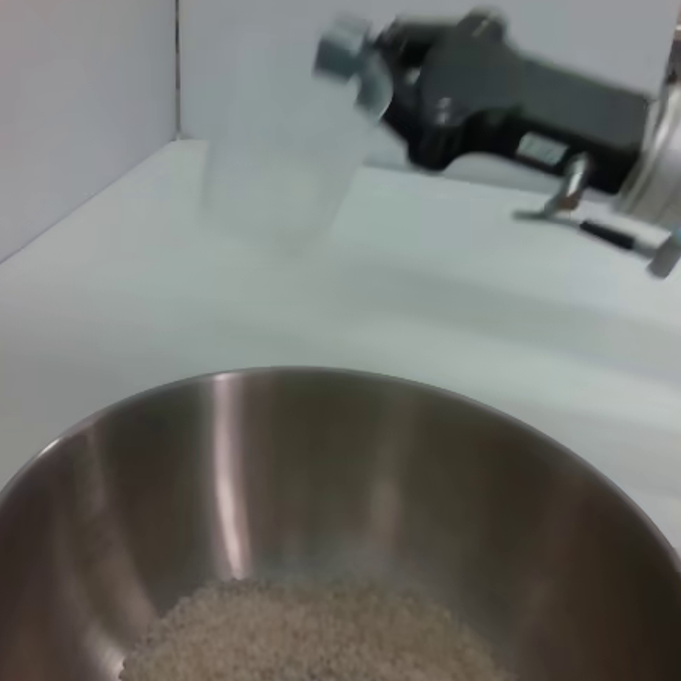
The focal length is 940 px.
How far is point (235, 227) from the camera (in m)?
0.692
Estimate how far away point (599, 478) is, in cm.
34.5
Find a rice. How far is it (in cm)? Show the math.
Position in the image: (244, 638)
Edges: (145, 639), (476, 639)
Apparent size = 476 − 145 = 331 px
Physical size ≈ 12.7 cm
Distance from the camera = focal length × physical size / apparent size = 940 × 12.7 / 331 = 36.1 cm
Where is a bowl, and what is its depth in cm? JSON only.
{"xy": [313, 474], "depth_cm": 39.5}
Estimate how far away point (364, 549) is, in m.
0.396
